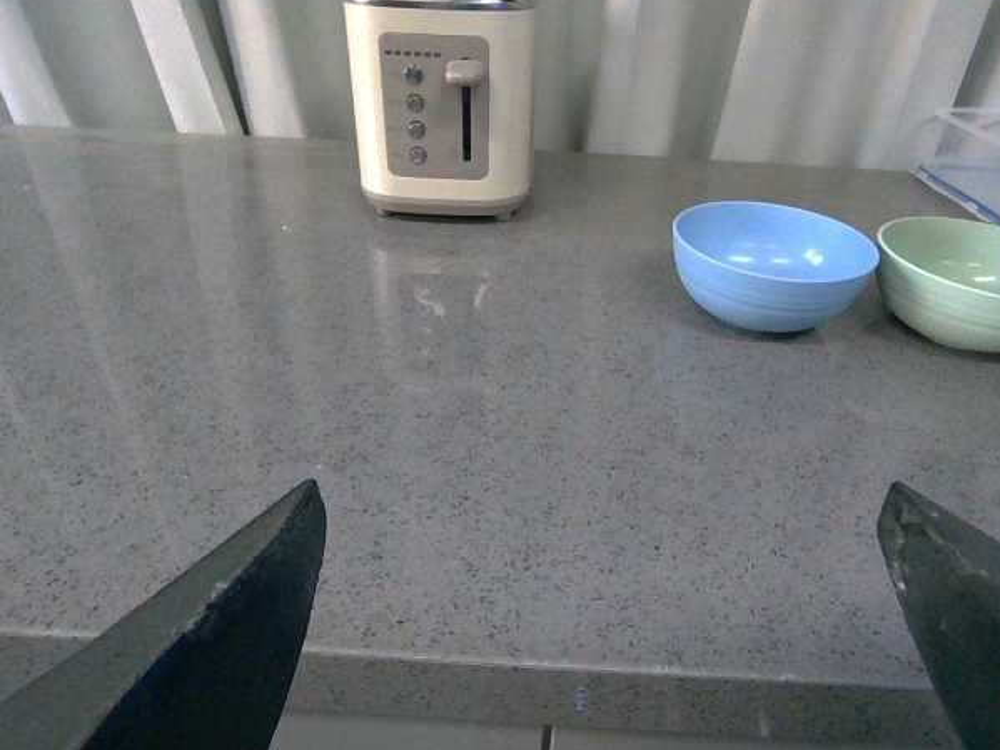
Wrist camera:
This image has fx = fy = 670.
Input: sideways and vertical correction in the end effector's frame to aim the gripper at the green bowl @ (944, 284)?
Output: Right: 9.2 inches / down: 3.3 inches
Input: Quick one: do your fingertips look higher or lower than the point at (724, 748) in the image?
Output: Higher
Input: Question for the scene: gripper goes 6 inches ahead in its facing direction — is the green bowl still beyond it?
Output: Yes
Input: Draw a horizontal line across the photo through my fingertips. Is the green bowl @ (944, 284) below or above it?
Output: Above
